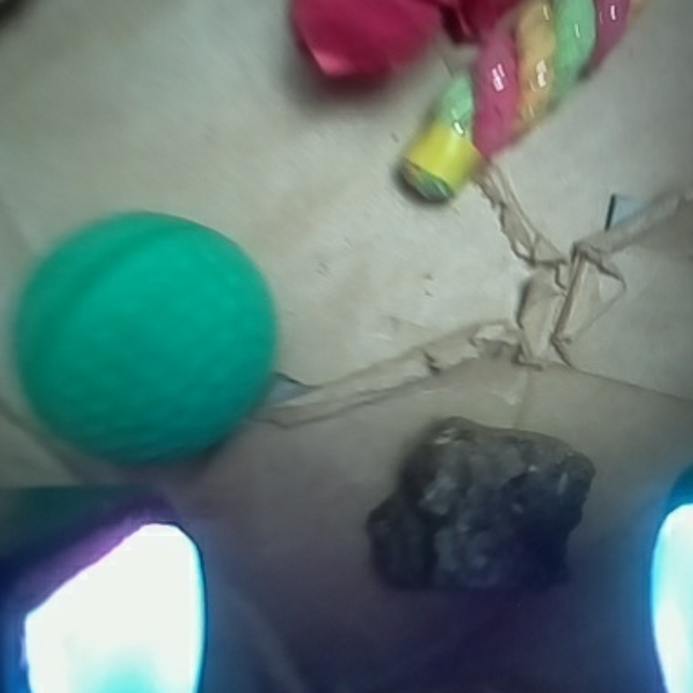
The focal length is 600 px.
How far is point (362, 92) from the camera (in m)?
0.126
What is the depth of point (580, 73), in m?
0.129
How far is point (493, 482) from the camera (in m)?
0.111
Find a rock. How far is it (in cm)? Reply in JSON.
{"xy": [482, 513], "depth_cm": 11.3}
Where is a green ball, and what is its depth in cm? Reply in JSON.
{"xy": [144, 334], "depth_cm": 9.2}
